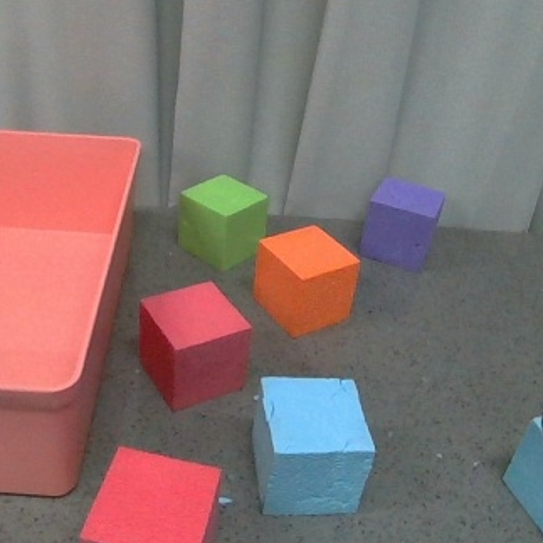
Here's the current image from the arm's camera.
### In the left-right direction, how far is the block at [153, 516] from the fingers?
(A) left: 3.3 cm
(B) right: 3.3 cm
A

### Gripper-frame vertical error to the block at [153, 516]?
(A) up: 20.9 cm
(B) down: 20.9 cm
B

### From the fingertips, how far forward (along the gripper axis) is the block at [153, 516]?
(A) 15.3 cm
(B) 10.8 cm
A

